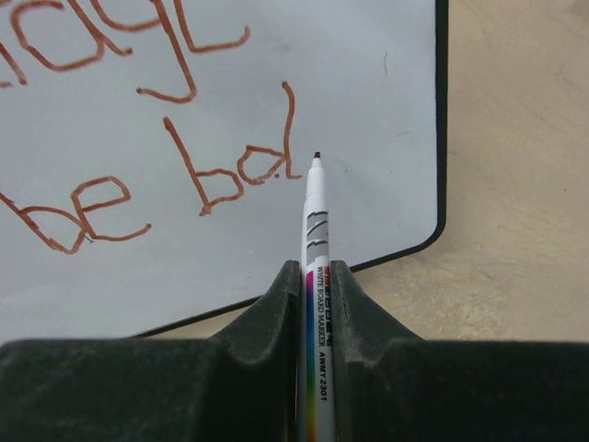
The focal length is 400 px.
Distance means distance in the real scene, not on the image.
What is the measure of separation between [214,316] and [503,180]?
9.24 inches

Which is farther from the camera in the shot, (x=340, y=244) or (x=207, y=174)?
(x=340, y=244)

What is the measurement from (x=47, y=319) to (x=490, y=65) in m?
0.366

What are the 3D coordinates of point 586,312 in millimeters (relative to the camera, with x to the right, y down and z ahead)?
(212, 67, 274)

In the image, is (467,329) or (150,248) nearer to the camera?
(150,248)

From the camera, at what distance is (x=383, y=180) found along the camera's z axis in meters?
0.207

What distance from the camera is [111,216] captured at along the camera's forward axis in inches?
7.74

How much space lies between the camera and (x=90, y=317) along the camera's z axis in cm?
23.6

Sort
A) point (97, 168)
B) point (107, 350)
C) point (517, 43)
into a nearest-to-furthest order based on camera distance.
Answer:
point (107, 350) → point (97, 168) → point (517, 43)

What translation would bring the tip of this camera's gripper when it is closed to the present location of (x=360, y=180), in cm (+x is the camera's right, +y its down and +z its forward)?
(2.6, -3.8, 5.6)

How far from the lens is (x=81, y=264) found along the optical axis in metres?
0.212

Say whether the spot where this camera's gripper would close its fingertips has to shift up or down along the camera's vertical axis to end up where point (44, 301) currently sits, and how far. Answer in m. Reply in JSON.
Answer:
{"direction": "down", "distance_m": 0.026}

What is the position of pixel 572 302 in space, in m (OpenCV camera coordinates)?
(0.203, 0.059, 0.276)

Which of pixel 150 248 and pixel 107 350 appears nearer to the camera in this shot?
pixel 107 350

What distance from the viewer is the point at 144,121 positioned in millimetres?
170

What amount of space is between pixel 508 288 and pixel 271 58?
23.3 cm

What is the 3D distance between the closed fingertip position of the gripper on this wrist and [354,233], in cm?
8.2

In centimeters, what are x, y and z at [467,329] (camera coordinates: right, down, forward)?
(12.2, 7.7, 27.4)

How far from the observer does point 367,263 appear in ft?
0.805

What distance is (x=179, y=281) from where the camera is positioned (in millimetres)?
229

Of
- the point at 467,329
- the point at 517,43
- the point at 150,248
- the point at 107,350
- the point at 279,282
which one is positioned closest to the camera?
the point at 107,350

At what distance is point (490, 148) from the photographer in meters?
0.305

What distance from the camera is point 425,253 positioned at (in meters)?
0.287

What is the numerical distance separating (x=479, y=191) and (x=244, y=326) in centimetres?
26.5

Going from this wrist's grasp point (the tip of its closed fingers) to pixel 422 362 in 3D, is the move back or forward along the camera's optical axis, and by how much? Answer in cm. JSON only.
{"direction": "back", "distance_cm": 11.5}

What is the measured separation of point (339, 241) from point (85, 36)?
0.150 metres

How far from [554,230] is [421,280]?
0.111 metres
